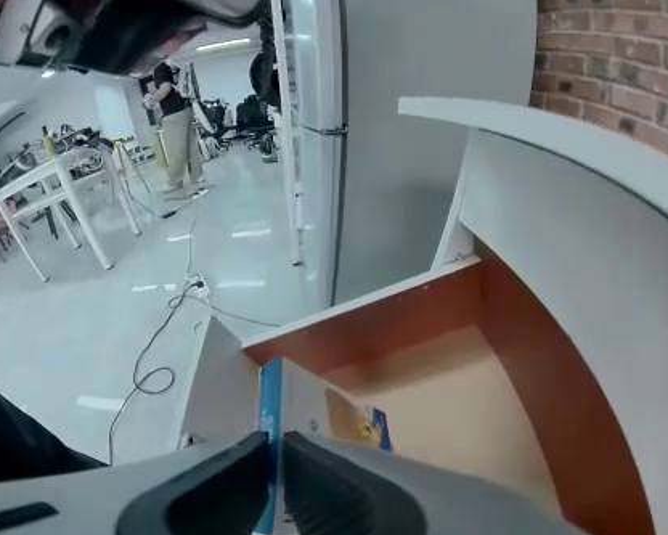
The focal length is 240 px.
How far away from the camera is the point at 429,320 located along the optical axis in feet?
0.85

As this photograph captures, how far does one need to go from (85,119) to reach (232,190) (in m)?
3.76

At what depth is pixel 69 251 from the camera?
1.36m

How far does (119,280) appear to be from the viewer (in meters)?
1.08

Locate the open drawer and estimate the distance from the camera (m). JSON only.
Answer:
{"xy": [490, 391], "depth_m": 0.220}

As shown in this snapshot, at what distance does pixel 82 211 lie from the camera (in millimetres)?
966

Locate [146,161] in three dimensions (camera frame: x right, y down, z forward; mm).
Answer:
(-3316, -2157, 3591)

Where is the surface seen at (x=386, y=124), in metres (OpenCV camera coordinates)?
(0.121, -0.309, 0.513)

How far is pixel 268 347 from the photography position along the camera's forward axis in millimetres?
245

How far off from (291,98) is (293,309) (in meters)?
0.86

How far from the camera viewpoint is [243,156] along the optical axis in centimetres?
374.3

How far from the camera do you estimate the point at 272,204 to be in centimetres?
196.7

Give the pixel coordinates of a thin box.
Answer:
(315,405)

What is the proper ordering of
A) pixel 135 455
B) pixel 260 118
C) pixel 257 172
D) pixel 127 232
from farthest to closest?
pixel 260 118
pixel 257 172
pixel 127 232
pixel 135 455

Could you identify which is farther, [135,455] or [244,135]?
[244,135]

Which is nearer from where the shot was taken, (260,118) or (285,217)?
(285,217)

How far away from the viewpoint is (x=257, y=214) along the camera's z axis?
1818 mm

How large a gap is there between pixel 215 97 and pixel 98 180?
4320 mm

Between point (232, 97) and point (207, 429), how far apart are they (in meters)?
5.94
